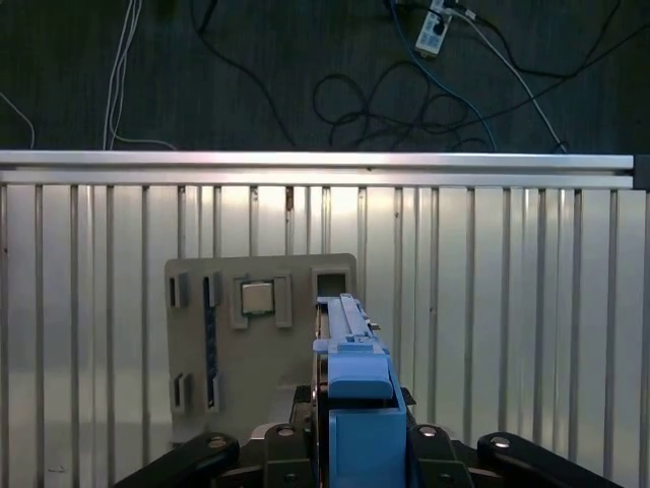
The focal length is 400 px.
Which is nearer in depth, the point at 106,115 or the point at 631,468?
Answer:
the point at 631,468
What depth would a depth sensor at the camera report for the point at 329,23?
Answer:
1.27 m
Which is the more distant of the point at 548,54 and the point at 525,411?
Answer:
the point at 548,54
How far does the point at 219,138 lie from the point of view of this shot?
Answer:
1.28 m
